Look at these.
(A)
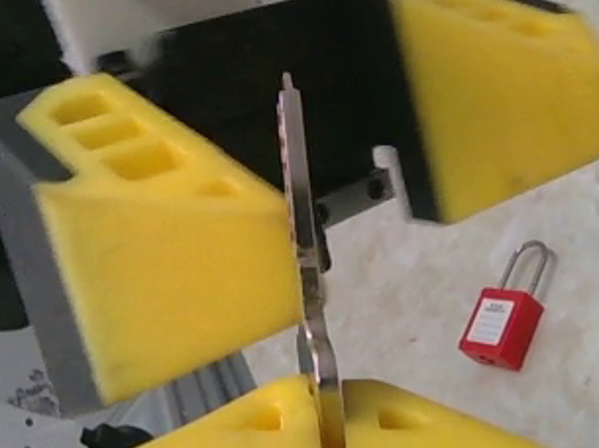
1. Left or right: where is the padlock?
right
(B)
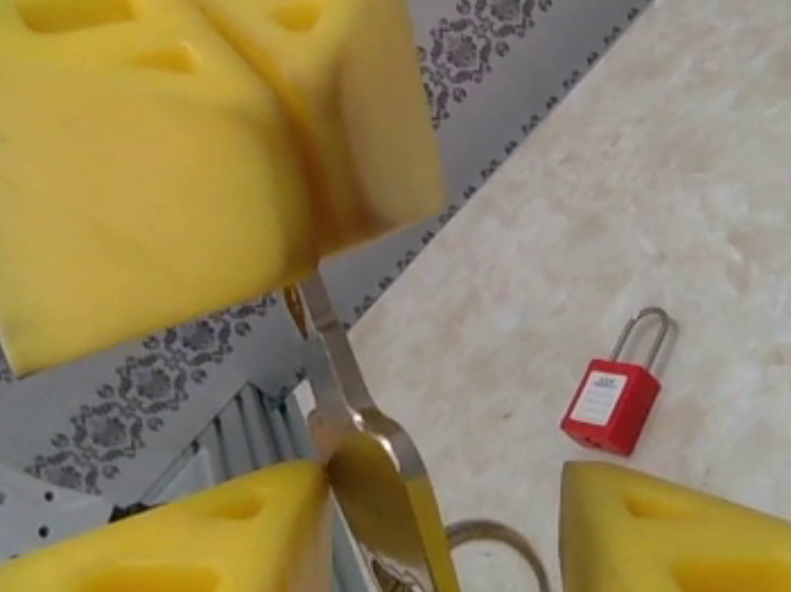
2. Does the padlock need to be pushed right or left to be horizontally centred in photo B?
left
